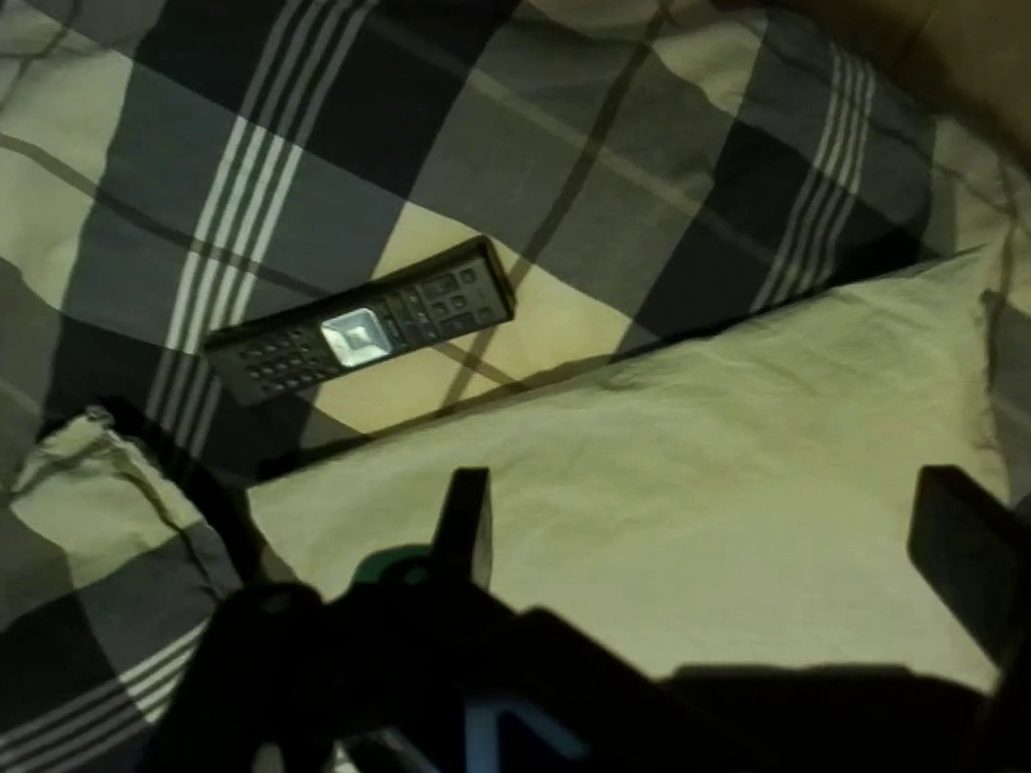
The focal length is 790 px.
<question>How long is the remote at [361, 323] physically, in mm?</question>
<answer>189</answer>
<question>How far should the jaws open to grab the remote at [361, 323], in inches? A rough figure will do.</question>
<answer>2</answer>
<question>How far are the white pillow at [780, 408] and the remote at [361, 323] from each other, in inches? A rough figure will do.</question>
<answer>10</answer>
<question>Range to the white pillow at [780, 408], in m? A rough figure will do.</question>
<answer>0.47</answer>
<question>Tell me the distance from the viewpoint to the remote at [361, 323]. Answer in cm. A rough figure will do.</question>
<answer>47</answer>
